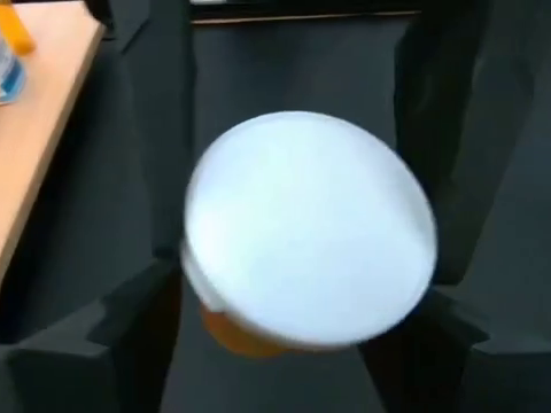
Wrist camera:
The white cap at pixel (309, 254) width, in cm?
approx. 4.3 cm
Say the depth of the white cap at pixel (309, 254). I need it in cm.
approx. 6.0 cm
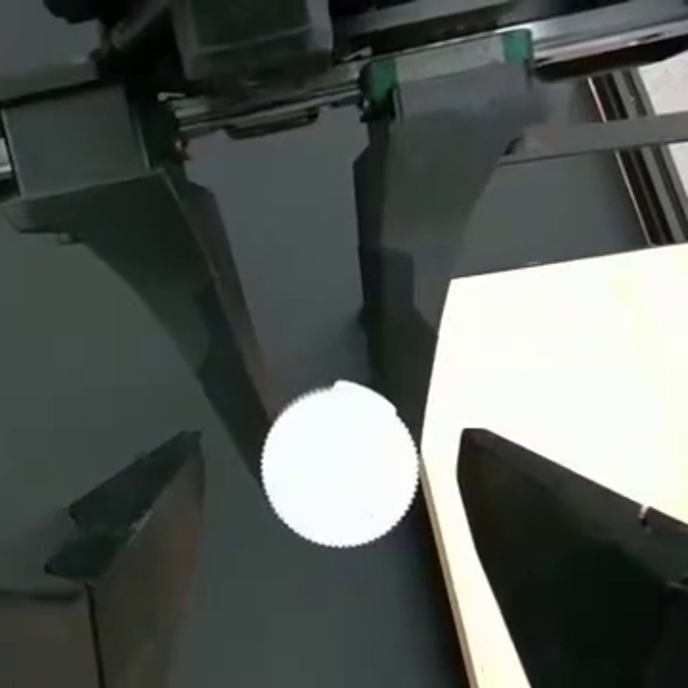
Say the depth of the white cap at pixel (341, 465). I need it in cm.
approx. 10.4 cm
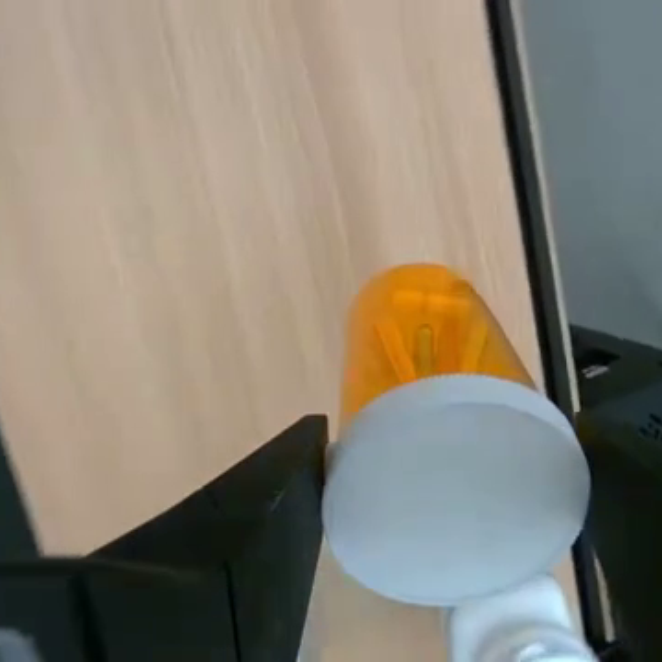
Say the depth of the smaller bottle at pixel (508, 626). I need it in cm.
approx. 17.1 cm
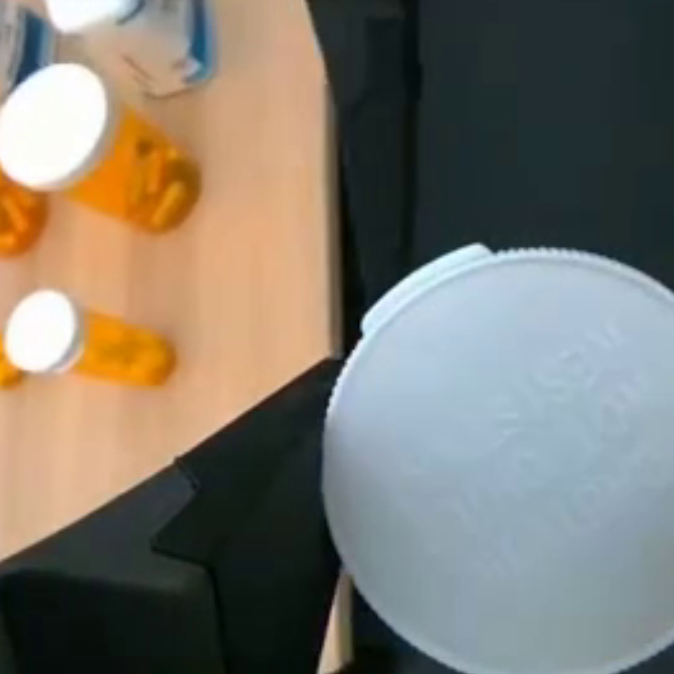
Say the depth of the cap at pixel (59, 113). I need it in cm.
approx. 27.9 cm
